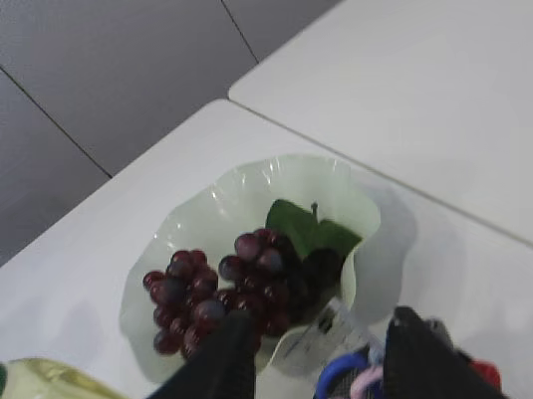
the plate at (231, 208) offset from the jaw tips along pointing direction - 13 in
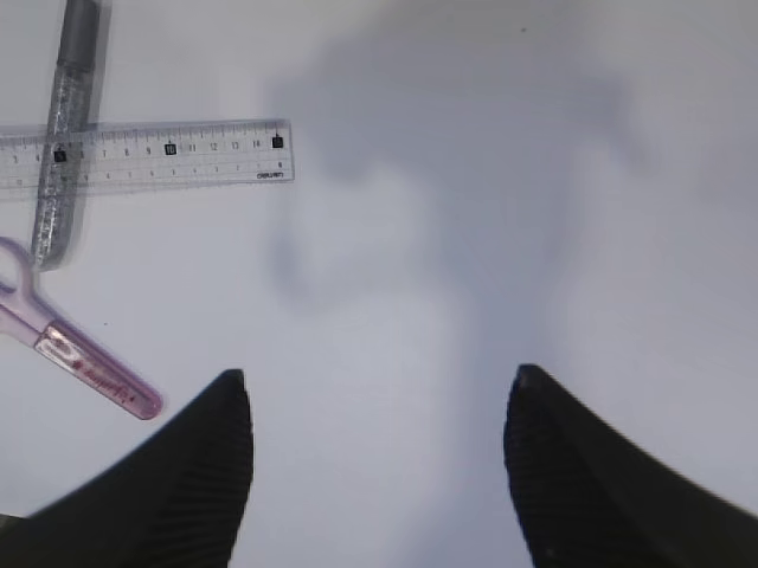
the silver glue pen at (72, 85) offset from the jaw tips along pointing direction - 7 in
